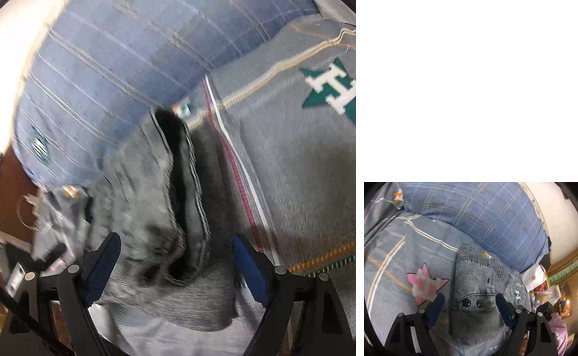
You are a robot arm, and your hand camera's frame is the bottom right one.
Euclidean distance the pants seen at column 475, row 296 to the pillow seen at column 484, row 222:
34 centimeters
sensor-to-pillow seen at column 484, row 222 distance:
33 centimeters
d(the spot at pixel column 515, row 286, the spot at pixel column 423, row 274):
48 centimeters
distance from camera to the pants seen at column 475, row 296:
13 centimeters
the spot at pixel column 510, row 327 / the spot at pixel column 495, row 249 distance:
46 centimeters
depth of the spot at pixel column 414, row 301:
11 centimeters
